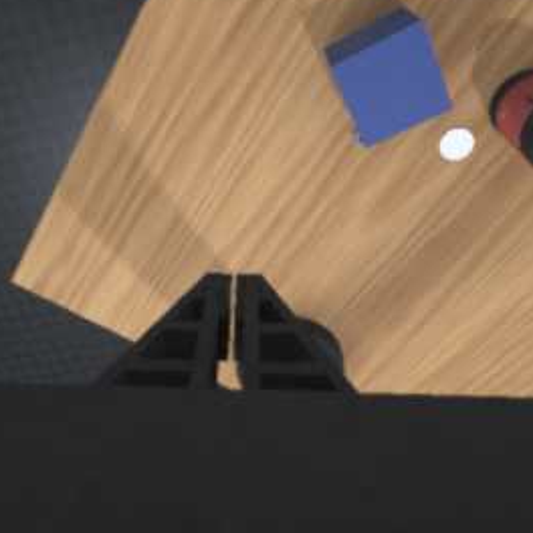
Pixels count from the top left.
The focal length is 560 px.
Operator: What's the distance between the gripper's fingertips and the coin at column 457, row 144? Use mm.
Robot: 295 millimetres
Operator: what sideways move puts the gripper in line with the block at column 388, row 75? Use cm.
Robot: 7.7 centimetres right
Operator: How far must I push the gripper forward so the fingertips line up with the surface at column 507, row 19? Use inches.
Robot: 10.0 inches
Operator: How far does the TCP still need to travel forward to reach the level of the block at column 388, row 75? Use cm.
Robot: 20.6 centimetres
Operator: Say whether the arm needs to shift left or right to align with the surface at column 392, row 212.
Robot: Right
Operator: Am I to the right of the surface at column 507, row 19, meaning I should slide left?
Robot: Nope
